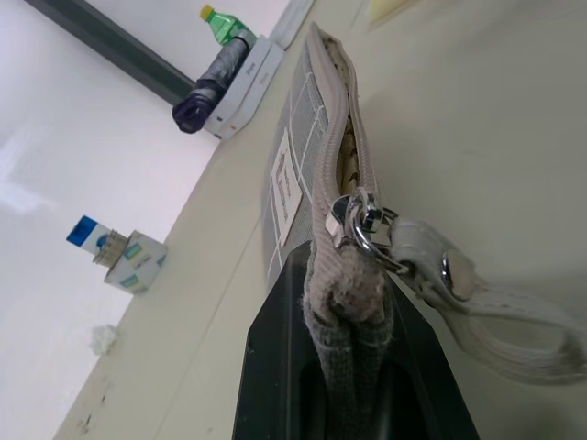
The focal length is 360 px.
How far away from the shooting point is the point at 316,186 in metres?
0.087

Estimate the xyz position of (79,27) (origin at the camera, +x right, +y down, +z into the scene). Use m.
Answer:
(-0.486, -0.441, 0.818)

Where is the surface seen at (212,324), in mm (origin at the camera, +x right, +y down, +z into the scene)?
(-65, 84, 292)

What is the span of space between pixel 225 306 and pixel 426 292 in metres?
0.240

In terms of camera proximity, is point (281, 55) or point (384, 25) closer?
point (384, 25)

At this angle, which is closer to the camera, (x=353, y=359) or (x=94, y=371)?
(x=353, y=359)

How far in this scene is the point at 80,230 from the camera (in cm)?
52.7

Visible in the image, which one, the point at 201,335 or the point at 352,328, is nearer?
the point at 352,328

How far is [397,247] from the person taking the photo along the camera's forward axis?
6.5 cm

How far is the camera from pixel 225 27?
0.684 m

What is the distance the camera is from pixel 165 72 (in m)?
0.920

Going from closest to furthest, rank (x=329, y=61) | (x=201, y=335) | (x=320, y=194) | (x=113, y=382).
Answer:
(x=320, y=194), (x=329, y=61), (x=201, y=335), (x=113, y=382)

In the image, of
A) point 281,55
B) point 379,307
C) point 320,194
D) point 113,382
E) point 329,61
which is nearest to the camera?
point 379,307

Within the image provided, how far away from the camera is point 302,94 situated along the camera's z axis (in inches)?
6.19

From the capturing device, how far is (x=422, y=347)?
6.3 cm

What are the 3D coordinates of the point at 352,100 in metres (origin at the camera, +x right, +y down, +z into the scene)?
(0.019, -0.039, 0.115)

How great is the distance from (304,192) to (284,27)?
25.15 inches

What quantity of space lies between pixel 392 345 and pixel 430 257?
0.018 metres

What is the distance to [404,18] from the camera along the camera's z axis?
295 millimetres

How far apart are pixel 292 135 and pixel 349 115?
57 mm

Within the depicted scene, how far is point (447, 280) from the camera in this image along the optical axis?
69mm

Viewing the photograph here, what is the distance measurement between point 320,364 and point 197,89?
2.017 ft
